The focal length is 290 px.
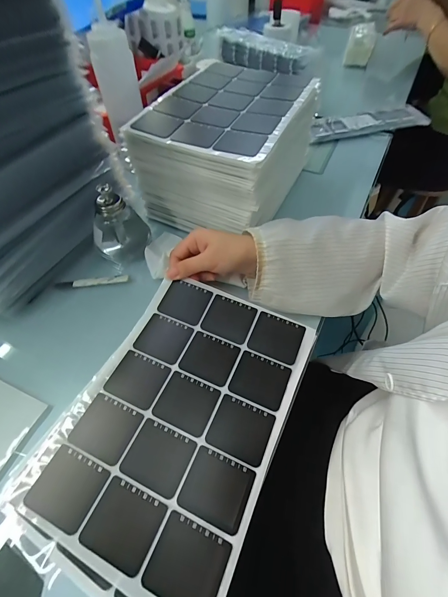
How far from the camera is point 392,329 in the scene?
73.0cm

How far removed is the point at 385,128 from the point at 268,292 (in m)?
0.552

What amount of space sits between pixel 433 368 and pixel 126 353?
0.294m

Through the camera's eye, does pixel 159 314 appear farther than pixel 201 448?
Yes

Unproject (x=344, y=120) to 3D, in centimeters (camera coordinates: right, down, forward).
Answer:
(26.9, -39.5, 63.9)

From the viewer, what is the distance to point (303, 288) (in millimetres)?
348

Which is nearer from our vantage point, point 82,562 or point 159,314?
point 82,562

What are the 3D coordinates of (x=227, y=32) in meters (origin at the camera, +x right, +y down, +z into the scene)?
(0.009, -0.693, 0.749)

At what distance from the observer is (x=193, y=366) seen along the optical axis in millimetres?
312

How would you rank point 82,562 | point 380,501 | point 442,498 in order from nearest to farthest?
point 442,498
point 82,562
point 380,501

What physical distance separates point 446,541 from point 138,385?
0.873 feet

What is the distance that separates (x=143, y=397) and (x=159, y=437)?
0.044m

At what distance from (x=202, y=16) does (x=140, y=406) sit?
1978mm

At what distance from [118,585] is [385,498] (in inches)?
8.58

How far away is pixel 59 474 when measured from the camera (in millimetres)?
255

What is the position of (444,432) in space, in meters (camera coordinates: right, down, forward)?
(0.163, 0.099, 0.213)

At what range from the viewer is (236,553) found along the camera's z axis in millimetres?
224

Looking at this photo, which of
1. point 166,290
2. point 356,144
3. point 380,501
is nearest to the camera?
point 380,501

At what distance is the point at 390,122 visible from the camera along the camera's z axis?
2.054 feet

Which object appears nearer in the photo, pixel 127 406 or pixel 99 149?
pixel 127 406

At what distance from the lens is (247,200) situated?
367 millimetres

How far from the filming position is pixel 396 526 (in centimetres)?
21.9

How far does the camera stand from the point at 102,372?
306mm
